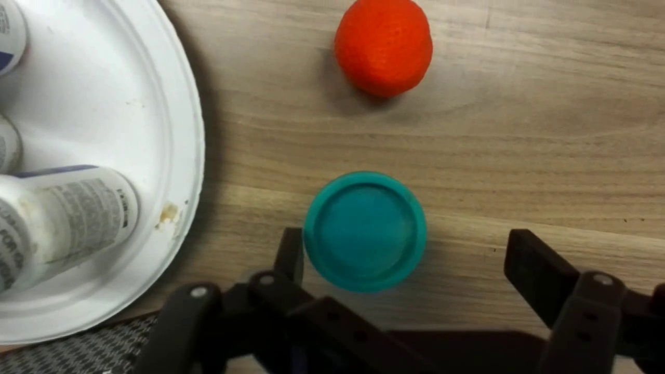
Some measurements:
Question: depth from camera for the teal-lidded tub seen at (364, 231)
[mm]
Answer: It's 164 millimeters away.

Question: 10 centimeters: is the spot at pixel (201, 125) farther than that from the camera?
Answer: Yes

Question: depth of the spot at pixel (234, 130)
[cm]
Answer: Somewhere near 20.3 centimeters.

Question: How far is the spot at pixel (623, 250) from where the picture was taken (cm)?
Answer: That's 22.0 centimeters.

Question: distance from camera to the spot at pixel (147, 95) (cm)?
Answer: 19.4 centimeters.

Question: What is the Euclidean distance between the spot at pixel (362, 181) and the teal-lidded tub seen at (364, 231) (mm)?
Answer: Best guess: 23 millimeters.

